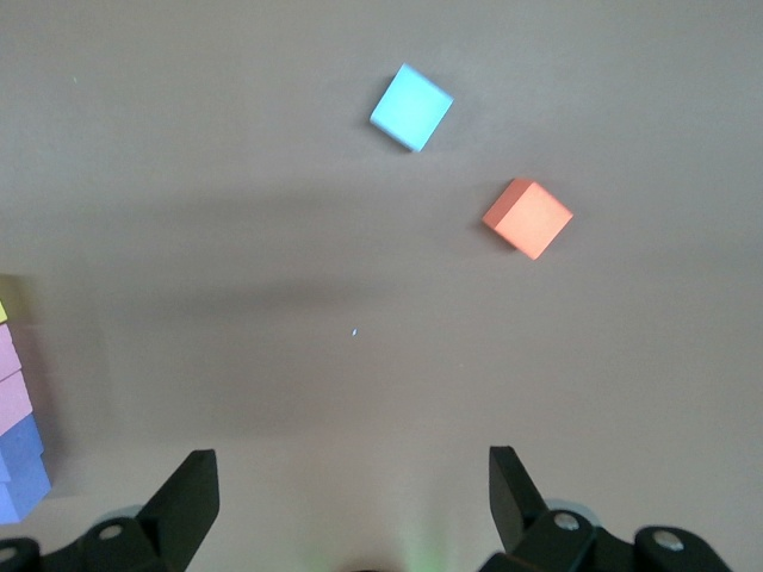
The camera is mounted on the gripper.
<question>Would you say the orange cube at (526, 215) is left or right of the gripper? Tell me briefly.</question>
<answer>Right, I think.</answer>
<question>What two moves in the plane perpendicular to the gripper's axis would put the TCP in line with the light blue cube at (411, 107) (millimetres)? No need to be exact. Reply in plain English.</question>
<answer>41 millimeters right and 202 millimeters up to line up with the light blue cube at (411, 107).</answer>
<question>How far does the hand need to go straight ahead to be even with the orange cube at (526, 215) (millimetres)? No need to be exact. Tell me briefly.</question>
<answer>337 millimeters along the approach axis.</answer>
<question>Should the arm shift up or down, in the image from its camera, to be aimed at the orange cube at (526, 215)? Answer in a sentence.</question>
<answer>Head up to aim at the orange cube at (526, 215).</answer>
